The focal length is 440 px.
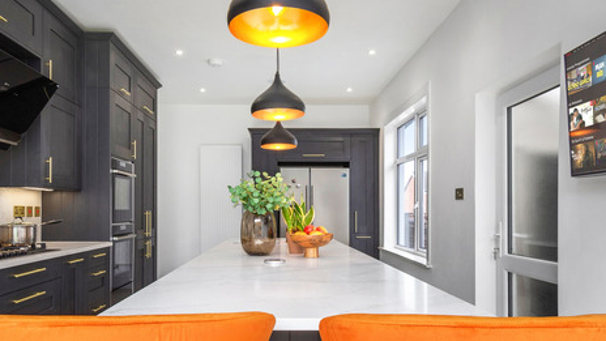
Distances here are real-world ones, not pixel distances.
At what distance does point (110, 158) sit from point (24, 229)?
940mm

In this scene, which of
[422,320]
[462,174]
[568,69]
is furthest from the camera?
[462,174]

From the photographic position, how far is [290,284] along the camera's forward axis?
4.80 feet

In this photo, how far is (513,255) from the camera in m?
2.81

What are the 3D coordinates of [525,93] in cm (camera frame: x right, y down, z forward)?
(129, -44, 265)

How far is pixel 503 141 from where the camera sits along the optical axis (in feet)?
9.69

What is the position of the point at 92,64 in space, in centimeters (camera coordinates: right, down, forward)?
(-182, -90, 375)

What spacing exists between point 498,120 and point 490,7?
72 centimetres

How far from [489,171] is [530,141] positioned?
0.44 m

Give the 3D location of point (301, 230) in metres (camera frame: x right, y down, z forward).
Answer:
(-0.02, 0.35, 2.46)

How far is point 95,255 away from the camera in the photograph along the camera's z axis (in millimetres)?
3373

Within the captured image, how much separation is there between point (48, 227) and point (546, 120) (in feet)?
12.4

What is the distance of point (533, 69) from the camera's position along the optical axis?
253 centimetres

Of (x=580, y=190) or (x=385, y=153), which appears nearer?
(x=580, y=190)

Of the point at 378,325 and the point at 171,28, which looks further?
the point at 171,28

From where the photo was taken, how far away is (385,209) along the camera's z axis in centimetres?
572

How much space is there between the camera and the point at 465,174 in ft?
10.7

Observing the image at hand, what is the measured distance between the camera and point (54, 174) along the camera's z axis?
127 inches

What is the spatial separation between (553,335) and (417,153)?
13.6ft

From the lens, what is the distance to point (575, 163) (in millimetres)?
1943

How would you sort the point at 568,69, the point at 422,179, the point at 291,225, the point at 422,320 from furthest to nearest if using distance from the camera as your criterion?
the point at 422,179, the point at 291,225, the point at 568,69, the point at 422,320

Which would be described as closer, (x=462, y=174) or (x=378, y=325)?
(x=378, y=325)

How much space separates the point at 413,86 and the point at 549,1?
2.24 meters
